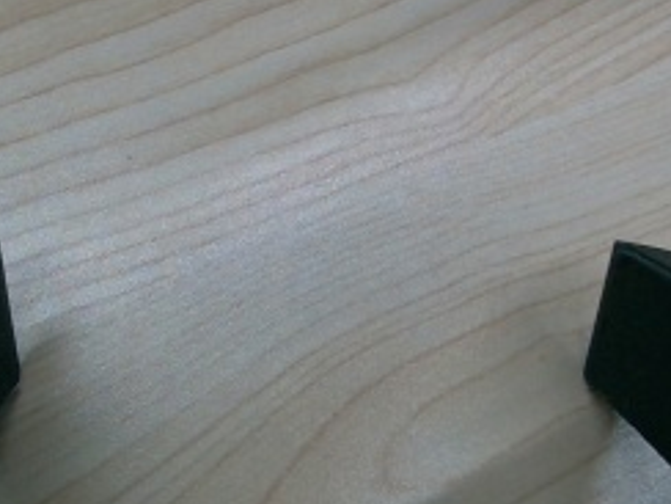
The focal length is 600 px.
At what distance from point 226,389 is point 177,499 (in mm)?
19

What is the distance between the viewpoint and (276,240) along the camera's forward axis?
0.115m

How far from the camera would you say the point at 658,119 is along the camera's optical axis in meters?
0.141

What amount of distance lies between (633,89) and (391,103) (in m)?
0.055

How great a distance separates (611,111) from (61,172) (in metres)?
0.119

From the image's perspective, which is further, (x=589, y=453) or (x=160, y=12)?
(x=160, y=12)

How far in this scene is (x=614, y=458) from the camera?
4.12 inches

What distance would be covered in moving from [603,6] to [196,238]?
0.116 metres

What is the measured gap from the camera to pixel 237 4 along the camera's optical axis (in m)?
0.142

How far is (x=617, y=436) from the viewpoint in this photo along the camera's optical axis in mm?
106

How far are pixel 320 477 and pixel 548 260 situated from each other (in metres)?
0.060

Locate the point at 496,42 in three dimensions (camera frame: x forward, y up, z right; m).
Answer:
(0.146, 0.049, 0.037)

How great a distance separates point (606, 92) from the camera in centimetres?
14.3

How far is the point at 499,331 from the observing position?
0.112 meters

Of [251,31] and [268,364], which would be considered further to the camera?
[251,31]

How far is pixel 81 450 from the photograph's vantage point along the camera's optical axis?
9.2 cm

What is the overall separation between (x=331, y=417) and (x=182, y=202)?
50 mm

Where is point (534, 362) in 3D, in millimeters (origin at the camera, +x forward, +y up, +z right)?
(111, -19, 35)

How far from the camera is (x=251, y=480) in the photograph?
0.309 feet

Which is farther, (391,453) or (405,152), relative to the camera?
(405,152)

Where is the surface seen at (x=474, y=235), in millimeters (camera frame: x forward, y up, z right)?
(121, 3, 26)
